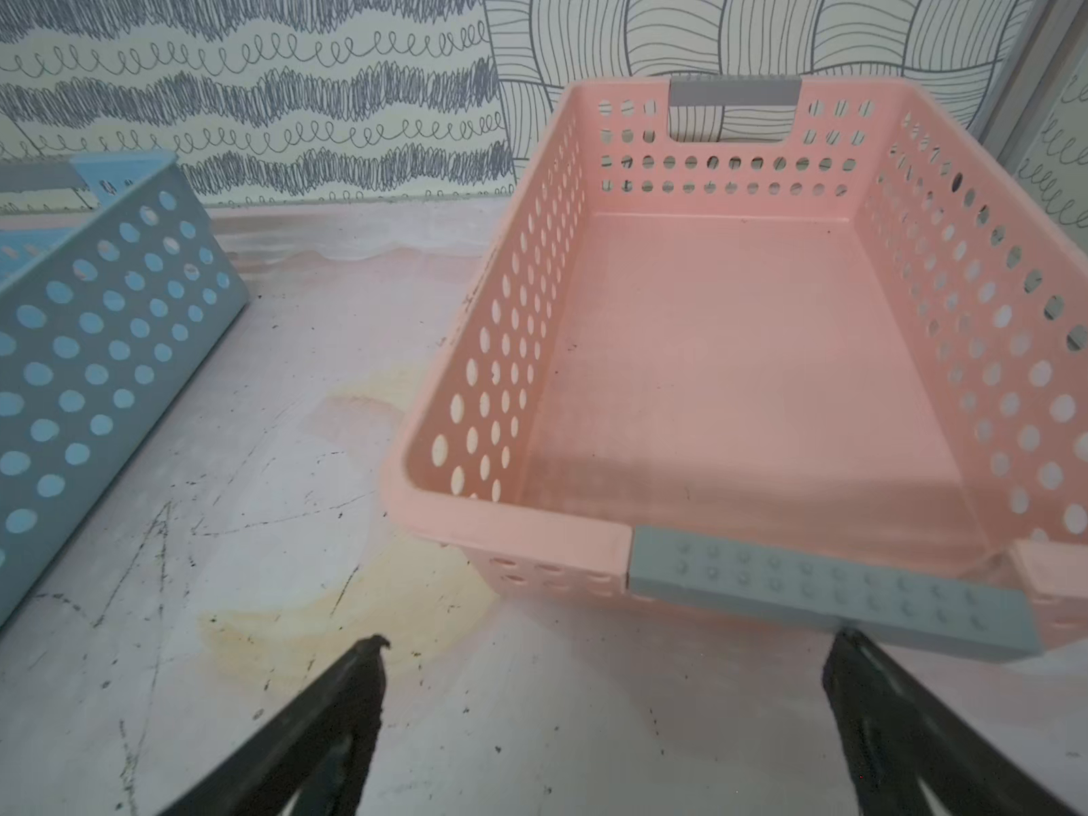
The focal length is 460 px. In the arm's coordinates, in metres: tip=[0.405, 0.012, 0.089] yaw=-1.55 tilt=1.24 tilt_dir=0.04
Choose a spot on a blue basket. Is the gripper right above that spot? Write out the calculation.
Blue basket: pixel (94, 313)
Going straight down, the gripper lands at: (612, 735)
Error right in the picture ≈ -0.225 m
Error up in the picture ≈ 0.132 m
Picture right, in the arm's axes = (cos(yaw), sin(yaw)) = (cos(-1.55), sin(-1.55)) = (0.021, -1.000)
Picture up, in the arm's axes = (-sin(yaw), cos(yaw)) = (1.000, 0.021)
Move = error right × picture right + error up × picture up = -0.225 × (0.021, -1.000) + 0.132 × (1.000, 0.021) = (0.127, 0.228) m
Goal = tip + move = (0.405, 0.012) + (0.127, 0.228) = (0.532, 0.240) m
Distance to move = √(0.127² + 0.228²) = 0.261 m
Lined up (within 0.02 m)? 0.261 ≥ 0.02, so no
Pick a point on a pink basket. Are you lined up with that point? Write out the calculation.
Pink basket: pixel (801, 344)
Going straight down, the gripper lands at: (612, 735)
Error right in the picture ≈ 0.103 m
Error up in the picture ≈ 0.164 m
Picture right, in the arm's axes = (cos(yaw), sin(yaw)) = (cos(-1.55), sin(-1.55)) = (0.021, -1.000)
Picture up, in the arm's axes = (-sin(yaw), cos(yaw)) = (1.000, 0.021)
Move = error right × picture right + error up × picture up = 0.103 × (0.021, -1.000) + 0.164 × (1.000, 0.021) = (0.166, -0.100) m
Goal = tip + move = (0.405, 0.012) + (0.166, -0.100) = (0.571, -0.088) m
Distance to move = √(0.166² + (-0.100)²) = 0.194 m
Lined up (within 0.02 m)? 0.194 ≥ 0.02, so no
